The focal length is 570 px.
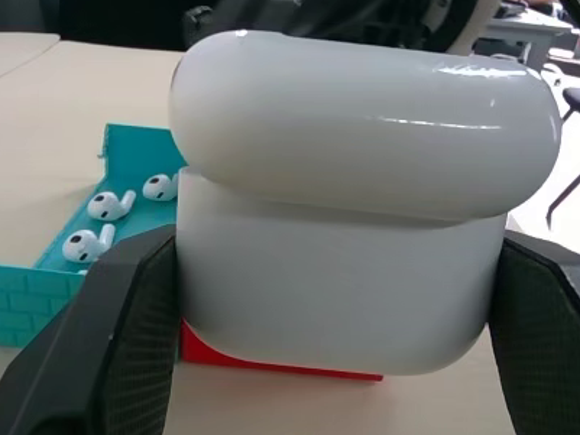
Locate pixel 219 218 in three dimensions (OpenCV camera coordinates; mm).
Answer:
(-11, 0, 85)

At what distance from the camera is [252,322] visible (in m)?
0.09

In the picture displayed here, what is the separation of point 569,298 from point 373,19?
0.11 m

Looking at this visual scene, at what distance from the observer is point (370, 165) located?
0.243ft

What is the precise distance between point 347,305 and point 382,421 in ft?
0.53

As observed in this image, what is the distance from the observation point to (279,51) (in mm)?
76

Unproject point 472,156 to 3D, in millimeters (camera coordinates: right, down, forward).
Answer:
(23, -8, 73)

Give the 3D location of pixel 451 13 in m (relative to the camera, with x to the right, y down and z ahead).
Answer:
(0.051, -0.064, 0.176)

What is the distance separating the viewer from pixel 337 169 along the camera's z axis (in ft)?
0.25

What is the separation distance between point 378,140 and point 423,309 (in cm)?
2.8

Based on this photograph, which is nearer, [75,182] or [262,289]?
[262,289]

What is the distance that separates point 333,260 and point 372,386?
17.9 centimetres

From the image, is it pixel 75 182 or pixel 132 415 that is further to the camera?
pixel 75 182

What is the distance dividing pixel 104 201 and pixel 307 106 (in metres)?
0.27

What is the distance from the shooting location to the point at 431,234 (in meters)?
0.08

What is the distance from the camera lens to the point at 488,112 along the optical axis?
73mm

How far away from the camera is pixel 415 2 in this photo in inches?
6.66

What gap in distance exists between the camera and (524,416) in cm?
8.1

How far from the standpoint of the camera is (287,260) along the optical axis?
0.09 metres

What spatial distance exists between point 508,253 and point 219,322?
46 mm

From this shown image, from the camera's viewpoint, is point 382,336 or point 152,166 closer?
point 382,336
